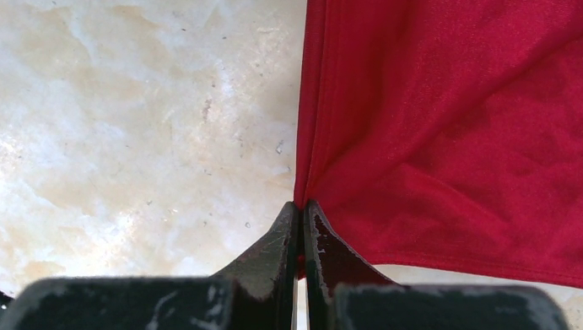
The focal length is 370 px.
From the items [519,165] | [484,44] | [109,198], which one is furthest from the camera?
[109,198]

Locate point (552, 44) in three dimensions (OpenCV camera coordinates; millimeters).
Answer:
(113, -52, 150)

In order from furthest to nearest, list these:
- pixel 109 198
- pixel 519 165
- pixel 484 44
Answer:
1. pixel 109 198
2. pixel 519 165
3. pixel 484 44

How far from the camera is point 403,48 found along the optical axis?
15.9cm

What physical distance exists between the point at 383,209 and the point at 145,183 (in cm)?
12.3

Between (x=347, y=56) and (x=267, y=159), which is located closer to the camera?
(x=347, y=56)

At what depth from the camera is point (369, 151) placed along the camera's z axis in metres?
0.17

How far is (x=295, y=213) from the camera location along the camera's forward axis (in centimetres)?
12.7

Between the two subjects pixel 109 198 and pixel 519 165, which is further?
pixel 109 198

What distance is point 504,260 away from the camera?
19.0 cm

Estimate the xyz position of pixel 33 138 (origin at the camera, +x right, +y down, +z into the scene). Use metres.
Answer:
(-0.128, -0.013, 0.187)

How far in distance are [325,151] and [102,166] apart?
0.11 meters

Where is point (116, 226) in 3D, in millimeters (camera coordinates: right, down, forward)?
(-94, 33, 202)

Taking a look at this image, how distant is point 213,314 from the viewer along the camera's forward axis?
0.03 meters

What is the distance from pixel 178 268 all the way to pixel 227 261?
0.03 m

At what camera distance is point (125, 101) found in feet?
0.58

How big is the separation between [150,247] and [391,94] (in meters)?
0.15

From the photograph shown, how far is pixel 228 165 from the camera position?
185 millimetres

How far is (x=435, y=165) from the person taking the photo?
0.580ft

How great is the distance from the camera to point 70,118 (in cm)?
18.2

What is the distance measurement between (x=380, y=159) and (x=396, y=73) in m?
0.04

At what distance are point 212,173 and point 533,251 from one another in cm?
17.4
